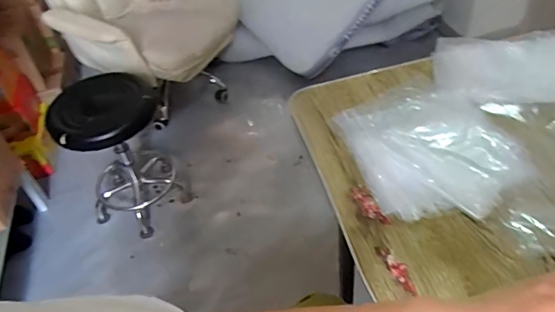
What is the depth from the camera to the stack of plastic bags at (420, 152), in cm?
66.3
